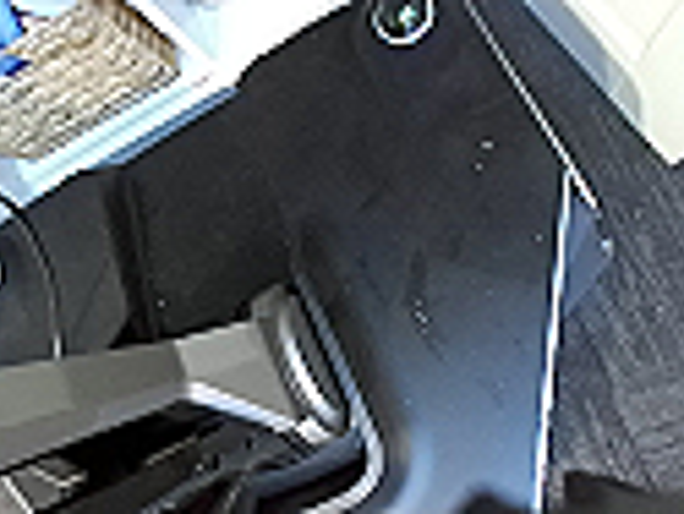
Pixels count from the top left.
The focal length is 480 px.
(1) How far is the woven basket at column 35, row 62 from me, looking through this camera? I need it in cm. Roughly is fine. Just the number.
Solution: 58
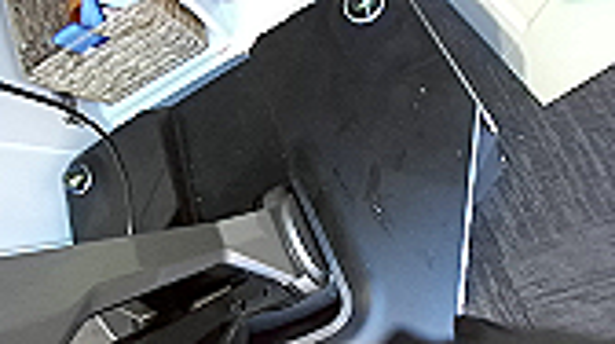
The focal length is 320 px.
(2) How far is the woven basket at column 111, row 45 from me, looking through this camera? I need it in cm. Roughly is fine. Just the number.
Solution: 60
